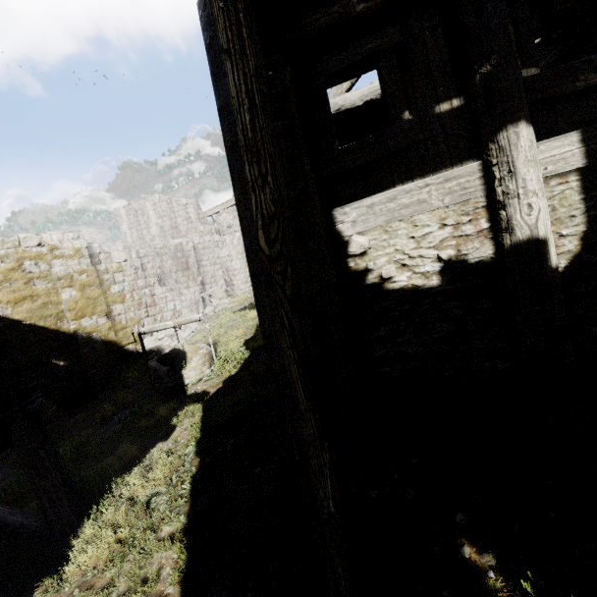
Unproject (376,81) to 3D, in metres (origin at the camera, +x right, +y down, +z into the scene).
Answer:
(5.74, -16.04, 23.25)

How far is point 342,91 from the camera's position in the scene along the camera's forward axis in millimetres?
8305

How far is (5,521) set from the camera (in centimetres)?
489

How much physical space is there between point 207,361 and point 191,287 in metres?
8.44

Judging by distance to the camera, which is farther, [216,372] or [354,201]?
[216,372]

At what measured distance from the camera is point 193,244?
2463 centimetres

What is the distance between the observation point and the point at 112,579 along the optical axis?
3.82 metres

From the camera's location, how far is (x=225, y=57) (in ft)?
7.26

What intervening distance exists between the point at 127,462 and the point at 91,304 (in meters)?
8.78

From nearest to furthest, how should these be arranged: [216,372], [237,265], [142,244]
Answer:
1. [216,372]
2. [237,265]
3. [142,244]

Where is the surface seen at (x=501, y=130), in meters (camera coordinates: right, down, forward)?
(2.30, -1.91, 3.60)

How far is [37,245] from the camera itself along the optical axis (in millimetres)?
11884

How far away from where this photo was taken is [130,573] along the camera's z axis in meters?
3.84

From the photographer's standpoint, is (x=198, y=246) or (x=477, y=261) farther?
(x=198, y=246)

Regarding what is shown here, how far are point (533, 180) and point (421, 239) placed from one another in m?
1.31

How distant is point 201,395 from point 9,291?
28.2 ft

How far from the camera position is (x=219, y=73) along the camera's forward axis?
7.41 ft

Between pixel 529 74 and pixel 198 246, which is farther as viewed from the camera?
pixel 198 246

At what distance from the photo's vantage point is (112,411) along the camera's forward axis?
10433 millimetres

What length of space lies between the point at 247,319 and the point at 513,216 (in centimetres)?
1158

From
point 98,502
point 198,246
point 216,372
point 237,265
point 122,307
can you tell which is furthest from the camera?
point 198,246

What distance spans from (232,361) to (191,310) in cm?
906

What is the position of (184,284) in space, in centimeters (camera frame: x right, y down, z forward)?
(-627, -78, 1711)
